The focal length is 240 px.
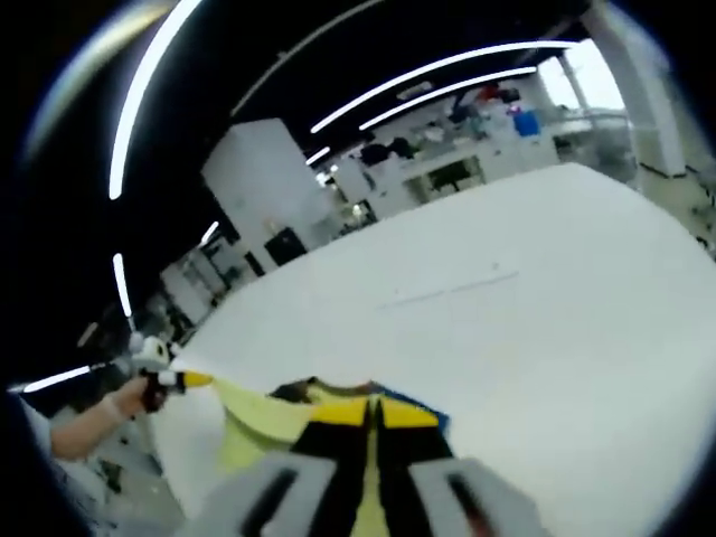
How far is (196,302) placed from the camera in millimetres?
4629

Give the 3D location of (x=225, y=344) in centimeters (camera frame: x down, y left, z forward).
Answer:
(22.5, 56.5, 78.9)

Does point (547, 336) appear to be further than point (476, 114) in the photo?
No

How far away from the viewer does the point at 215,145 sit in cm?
229.9

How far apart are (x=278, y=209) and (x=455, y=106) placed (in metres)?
5.017

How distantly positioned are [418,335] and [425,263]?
21.9cm

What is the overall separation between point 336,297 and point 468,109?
6205 mm

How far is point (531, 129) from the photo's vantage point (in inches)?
58.98

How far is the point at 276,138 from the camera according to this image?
2.750 meters

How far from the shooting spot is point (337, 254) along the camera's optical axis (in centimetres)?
95.4

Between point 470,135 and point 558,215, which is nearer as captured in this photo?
point 558,215

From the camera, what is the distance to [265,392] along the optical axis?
0.410m

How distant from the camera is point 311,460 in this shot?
6.1 centimetres

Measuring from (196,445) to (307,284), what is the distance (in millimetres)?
641

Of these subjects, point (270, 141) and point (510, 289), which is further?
point (270, 141)

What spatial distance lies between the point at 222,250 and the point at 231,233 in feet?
6.787

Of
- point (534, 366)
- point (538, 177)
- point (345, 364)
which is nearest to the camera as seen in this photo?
point (534, 366)

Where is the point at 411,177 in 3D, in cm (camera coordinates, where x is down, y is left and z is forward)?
(-112.3, -43.8, 218.8)

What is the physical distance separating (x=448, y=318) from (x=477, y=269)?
0.414ft

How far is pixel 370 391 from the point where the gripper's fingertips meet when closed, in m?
0.180

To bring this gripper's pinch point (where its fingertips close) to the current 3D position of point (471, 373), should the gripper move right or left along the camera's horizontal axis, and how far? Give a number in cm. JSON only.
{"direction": "right", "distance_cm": 11.0}

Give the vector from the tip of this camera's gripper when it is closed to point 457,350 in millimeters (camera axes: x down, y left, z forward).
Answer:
(27, -104, 156)

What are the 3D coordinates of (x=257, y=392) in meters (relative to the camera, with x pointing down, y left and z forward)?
(0.221, 0.232, 0.421)

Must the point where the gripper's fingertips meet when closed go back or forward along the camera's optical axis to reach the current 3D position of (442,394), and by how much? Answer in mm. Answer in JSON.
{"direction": "forward", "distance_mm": 114}

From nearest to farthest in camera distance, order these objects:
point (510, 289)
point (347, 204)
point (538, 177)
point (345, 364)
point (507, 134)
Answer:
1. point (510, 289)
2. point (345, 364)
3. point (538, 177)
4. point (507, 134)
5. point (347, 204)

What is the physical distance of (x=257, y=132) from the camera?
2453 mm

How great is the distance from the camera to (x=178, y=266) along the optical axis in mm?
4339
